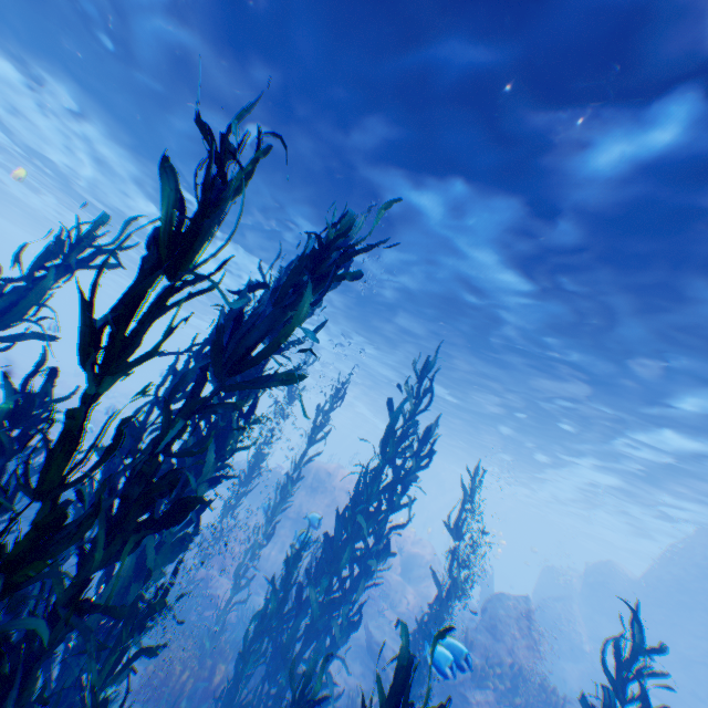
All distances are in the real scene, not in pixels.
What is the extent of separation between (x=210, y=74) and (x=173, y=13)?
3.96 feet

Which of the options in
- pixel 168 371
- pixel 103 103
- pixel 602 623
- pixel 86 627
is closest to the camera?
pixel 86 627

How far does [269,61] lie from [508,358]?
41.6 ft

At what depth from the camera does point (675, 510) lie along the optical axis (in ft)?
74.2

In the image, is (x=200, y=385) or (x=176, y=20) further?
(x=176, y=20)

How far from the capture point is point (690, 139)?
17.9 feet

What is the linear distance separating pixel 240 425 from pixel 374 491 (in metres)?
3.64

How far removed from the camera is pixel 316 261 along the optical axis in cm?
335

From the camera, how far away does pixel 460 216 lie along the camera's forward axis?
9.00 m

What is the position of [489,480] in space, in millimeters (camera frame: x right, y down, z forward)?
(19559, 18282, 51094)

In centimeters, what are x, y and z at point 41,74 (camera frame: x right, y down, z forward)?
(-1066, -953, 1208)

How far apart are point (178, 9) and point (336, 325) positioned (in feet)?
49.3

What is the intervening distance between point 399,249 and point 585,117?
6102mm

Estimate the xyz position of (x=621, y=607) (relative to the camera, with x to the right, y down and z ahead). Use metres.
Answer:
(17.99, 17.10, 23.84)

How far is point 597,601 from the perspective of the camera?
82.5ft

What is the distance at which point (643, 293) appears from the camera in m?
8.50

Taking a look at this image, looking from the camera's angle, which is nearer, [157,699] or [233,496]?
[157,699]

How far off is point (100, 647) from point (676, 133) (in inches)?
367

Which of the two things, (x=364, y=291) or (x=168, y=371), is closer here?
(x=168, y=371)

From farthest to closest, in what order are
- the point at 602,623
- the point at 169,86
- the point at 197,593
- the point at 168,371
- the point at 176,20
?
the point at 602,623
the point at 197,593
the point at 169,86
the point at 176,20
the point at 168,371

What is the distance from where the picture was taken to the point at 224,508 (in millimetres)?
9422

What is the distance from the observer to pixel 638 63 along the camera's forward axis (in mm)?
4969

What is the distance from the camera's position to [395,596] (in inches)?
645
